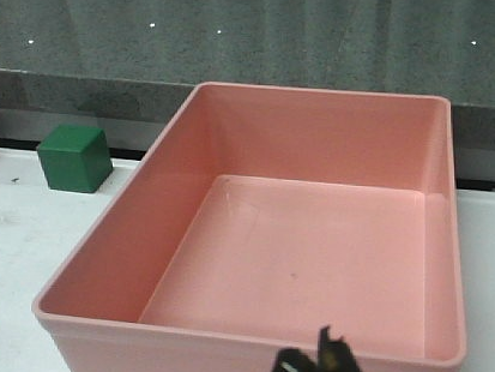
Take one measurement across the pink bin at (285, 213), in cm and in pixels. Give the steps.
Actual span: about 23.8 cm
Edges: (76, 246), (458, 273)
Span in pixels = sqrt((458 - 76)^2 + (273 - 246)^2) = 383 px
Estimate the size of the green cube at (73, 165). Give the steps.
Actual span: about 6.5 cm
Edges: (72, 190), (77, 126)
Span in pixels = sqrt((77 - 72)^2 + (190 - 126)^2) = 64 px
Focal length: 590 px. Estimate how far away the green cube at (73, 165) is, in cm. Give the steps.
Depth = focal length * actual span / span in pixels = 590 * 6.5 / 64 = 59.9 cm
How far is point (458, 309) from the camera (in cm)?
32.6
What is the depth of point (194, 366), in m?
0.335
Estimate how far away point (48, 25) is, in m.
0.712
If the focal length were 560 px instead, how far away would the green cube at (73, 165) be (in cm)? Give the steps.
Depth = focal length * actual span / span in pixels = 560 * 6.5 / 64 = 56.9 cm
